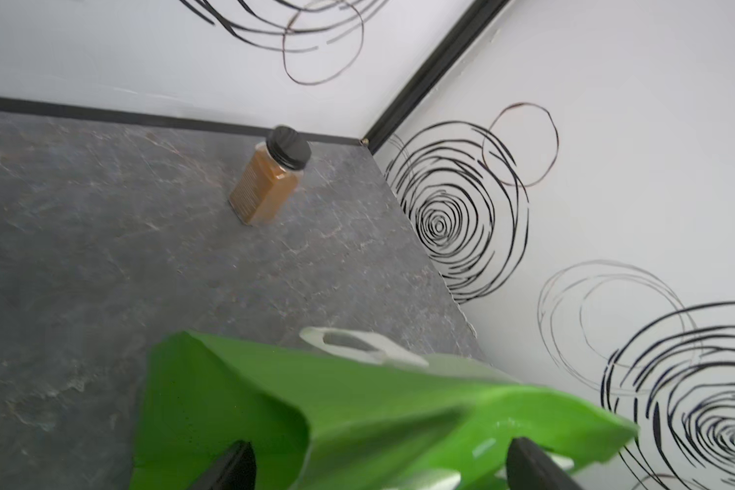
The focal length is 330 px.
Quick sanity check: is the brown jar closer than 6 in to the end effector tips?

no

